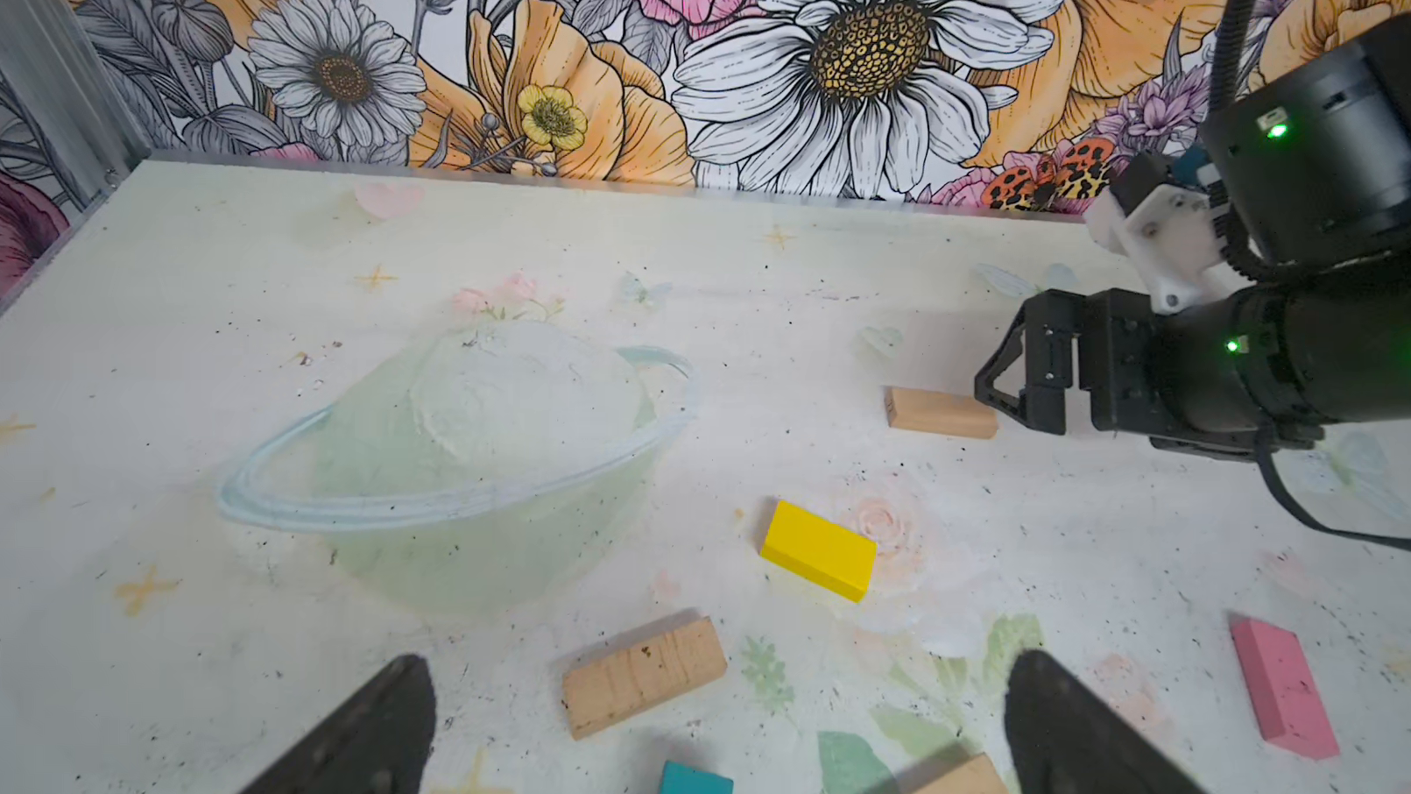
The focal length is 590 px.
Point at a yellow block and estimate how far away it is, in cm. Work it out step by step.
Position in the image: (811, 546)
Opposite edges: (769, 528), (870, 575)
Size in pixels = sqrt((870 - 769)^2 + (575 - 528)^2) = 111 px
Real size: about 6.1 cm
Distance = focal length * real size / size in pixels = 590 * 6.1 / 111 = 32.4 cm
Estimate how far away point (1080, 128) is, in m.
0.609
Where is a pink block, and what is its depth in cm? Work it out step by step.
Position in the image: (1290, 711)
Opposite edges: (1251, 700), (1312, 678)
Size in pixels = sqrt((1312 - 1251)^2 + (700 - 678)^2) = 65 px
Real size: about 3.5 cm
Distance = focal length * real size / size in pixels = 590 * 3.5 / 65 = 31.8 cm
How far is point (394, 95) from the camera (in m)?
0.509
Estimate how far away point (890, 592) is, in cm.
34.0
